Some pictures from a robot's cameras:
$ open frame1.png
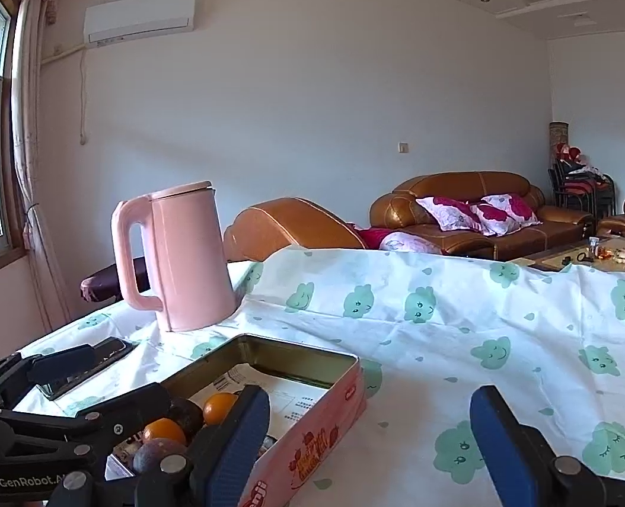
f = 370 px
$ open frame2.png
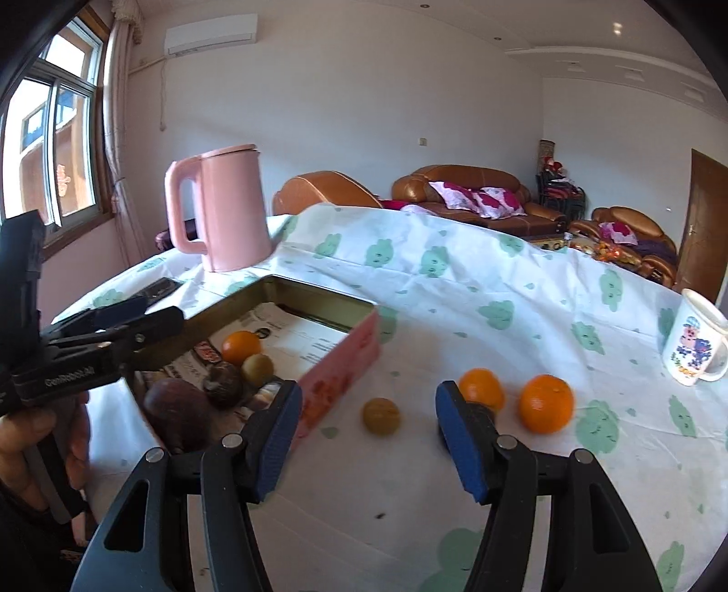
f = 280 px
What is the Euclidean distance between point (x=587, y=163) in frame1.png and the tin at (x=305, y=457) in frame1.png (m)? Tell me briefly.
approx 4.8 metres
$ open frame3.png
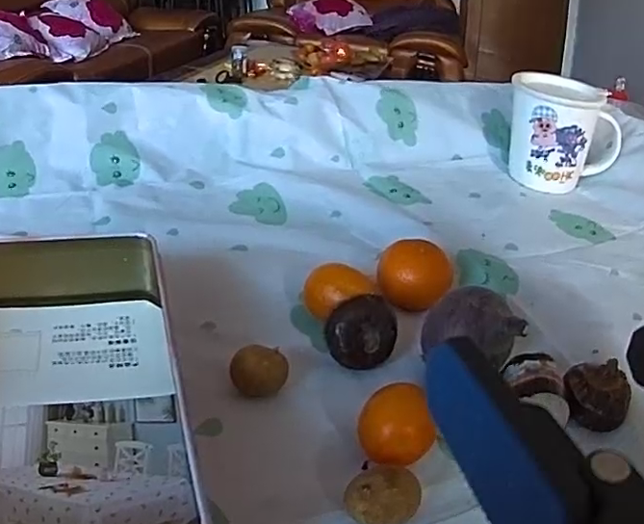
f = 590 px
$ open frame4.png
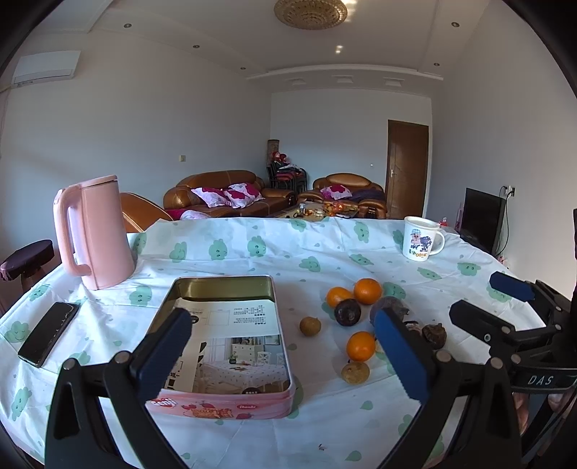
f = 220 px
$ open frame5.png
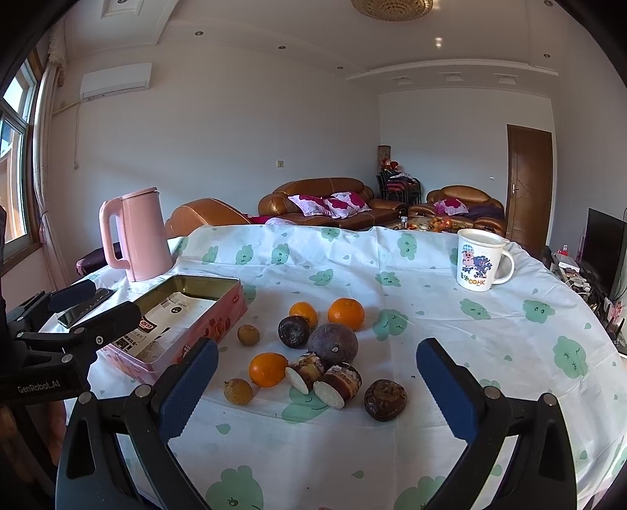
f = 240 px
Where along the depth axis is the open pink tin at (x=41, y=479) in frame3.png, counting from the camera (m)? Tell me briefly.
Close to 0.2 metres.
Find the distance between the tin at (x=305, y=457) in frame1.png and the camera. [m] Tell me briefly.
The camera is 0.2 metres from the tin at (x=305, y=457) in frame1.png.
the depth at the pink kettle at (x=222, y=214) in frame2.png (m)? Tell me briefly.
Roughly 0.4 metres.
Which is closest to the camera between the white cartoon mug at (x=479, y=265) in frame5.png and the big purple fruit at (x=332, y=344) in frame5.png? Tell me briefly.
That would be the big purple fruit.
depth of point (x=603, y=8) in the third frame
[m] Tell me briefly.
Depth: 3.5 metres.
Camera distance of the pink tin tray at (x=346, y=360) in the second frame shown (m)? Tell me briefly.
About 0.2 metres.
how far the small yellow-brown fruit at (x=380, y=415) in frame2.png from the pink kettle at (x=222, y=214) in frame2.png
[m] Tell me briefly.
Around 0.4 metres, point to point.
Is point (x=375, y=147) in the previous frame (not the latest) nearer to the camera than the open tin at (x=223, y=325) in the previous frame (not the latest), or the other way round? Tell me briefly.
The open tin at (x=223, y=325) in the previous frame (not the latest) is nearer.
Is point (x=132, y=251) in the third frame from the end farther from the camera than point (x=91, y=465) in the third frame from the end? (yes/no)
yes
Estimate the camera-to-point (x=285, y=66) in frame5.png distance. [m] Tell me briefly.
The depth is 2.5 metres.
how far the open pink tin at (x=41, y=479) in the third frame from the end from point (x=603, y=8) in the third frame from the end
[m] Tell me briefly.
Close to 4.3 metres.
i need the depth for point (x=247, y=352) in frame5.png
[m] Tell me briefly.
It's about 0.3 metres away.
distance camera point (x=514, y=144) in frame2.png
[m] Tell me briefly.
It's about 3.1 metres away.
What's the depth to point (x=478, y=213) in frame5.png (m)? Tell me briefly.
It's 2.9 metres away.
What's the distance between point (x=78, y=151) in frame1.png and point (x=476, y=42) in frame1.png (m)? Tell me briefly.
Just about 3.8 metres.
